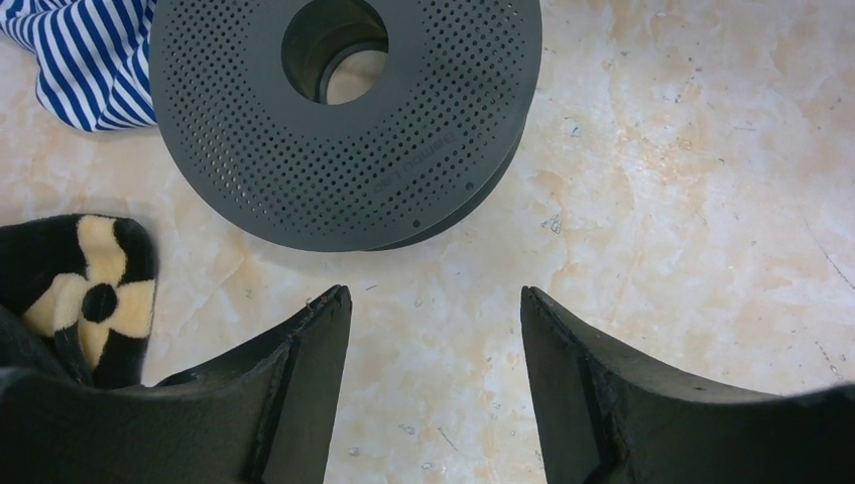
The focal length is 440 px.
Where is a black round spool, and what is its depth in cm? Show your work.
Position in the image: (354, 175)
Endpoints: (159, 125), (523, 125)
Size in pixels = 523 − 159 = 364 px
Real size ≈ 18.4 cm
Distance = focal length × real size / size in pixels = 440 × 18.4 / 364 = 22.2 cm
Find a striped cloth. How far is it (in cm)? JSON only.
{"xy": [84, 35], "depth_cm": 25.7}
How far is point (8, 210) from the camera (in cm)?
31.1
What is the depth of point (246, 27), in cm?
21.7
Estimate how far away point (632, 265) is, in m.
0.255
